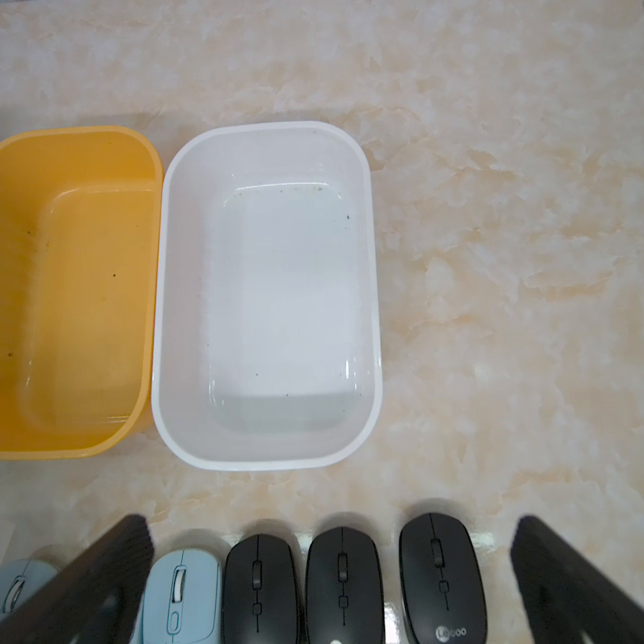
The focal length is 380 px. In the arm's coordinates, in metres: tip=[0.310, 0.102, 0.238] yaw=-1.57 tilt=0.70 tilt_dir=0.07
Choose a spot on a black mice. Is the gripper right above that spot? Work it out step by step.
Black mice: at (440, 568)
Spot straight below the gripper: (349, 460)
Error right in the image: about 0.066 m
Error up in the image: about -0.067 m
Image right, in the arm's axes = (cos(yaw), sin(yaw)) = (cos(-1.57), sin(-1.57)) = (0.001, -1.000)
Image up, in the arm's axes = (-sin(yaw), cos(yaw)) = (1.000, 0.001)
Move = error right * image right + error up * image up = 0.066 * (0.001, -1.000) + (-0.067) * (1.000, 0.001) = (-0.067, -0.066) m
Goal = tip + move = (0.310, 0.102) + (-0.067, -0.066) = (0.243, 0.036) m
Distance to move = sqrt((-0.067)^2 + (-0.066)^2) = 0.094 m
Lined up (within 0.02 m)? 0.094 >= 0.02, so no
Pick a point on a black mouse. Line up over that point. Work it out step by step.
Black mouse: at (262, 631)
Spot straight below the gripper: (349, 460)
Error right in the image: about -0.061 m
Error up in the image: about -0.107 m
Image right, in the arm's axes = (cos(yaw), sin(yaw)) = (cos(-1.57), sin(-1.57)) = (0.001, -1.000)
Image up, in the arm's axes = (-sin(yaw), cos(yaw)) = (1.000, 0.001)
Move = error right * image right + error up * image up = -0.061 * (0.001, -1.000) + (-0.107) * (1.000, 0.001) = (-0.107, 0.061) m
Goal = tip + move = (0.310, 0.102) + (-0.107, 0.061) = (0.203, 0.163) m
Distance to move = sqrt((-0.107)^2 + 0.061^2) = 0.123 m
Lined up already (within 0.02 m)? 0.123 >= 0.02, so no
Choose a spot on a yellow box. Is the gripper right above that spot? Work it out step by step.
Yellow box: at (43, 378)
Spot straight below the gripper: (349, 460)
Error right in the image: about -0.274 m
Error up in the image: about 0.061 m
Image right, in the arm's axes = (cos(yaw), sin(yaw)) = (cos(-1.57), sin(-1.57)) = (0.001, -1.000)
Image up, in the arm's axes = (-sin(yaw), cos(yaw)) = (1.000, 0.001)
Move = error right * image right + error up * image up = -0.274 * (0.001, -1.000) + 0.061 * (1.000, 0.001) = (0.061, 0.274) m
Goal = tip + move = (0.310, 0.102) + (0.061, 0.274) = (0.371, 0.376) m
Distance to move = sqrt(0.061^2 + 0.274^2) = 0.281 m
Lined up (within 0.02 m)? 0.281 >= 0.02, so no
